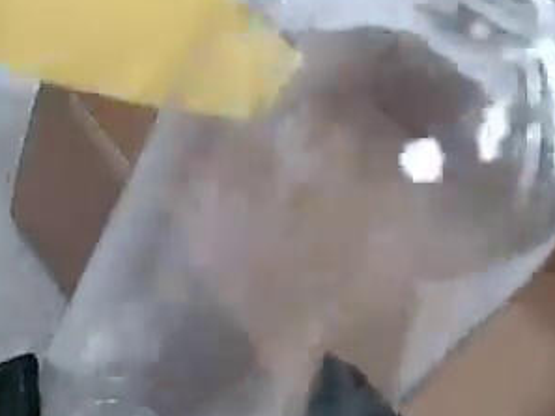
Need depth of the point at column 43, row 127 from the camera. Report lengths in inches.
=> 7.4 in
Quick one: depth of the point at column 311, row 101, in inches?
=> 3.2 in
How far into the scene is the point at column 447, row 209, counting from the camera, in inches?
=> 3.3 in
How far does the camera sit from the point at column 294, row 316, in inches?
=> 3.5 in
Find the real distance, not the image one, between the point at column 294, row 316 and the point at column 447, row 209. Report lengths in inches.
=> 0.8 in
